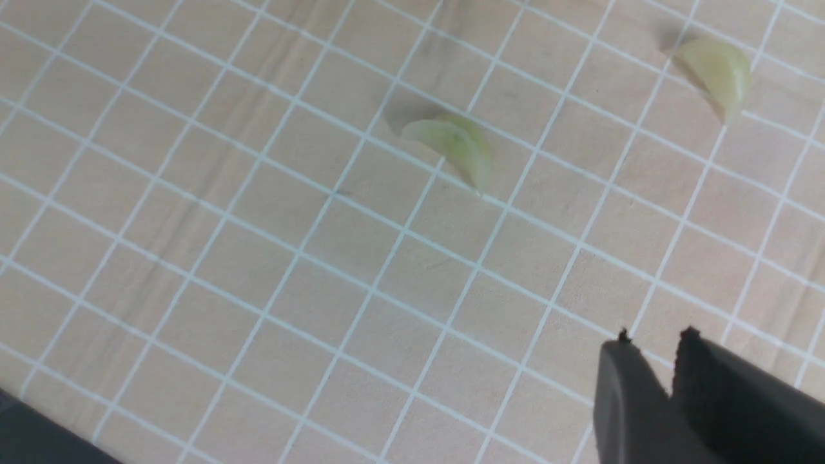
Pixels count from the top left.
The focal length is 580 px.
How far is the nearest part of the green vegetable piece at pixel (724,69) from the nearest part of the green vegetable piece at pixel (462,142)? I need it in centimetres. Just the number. 13.1
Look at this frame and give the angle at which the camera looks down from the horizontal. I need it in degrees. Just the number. 79
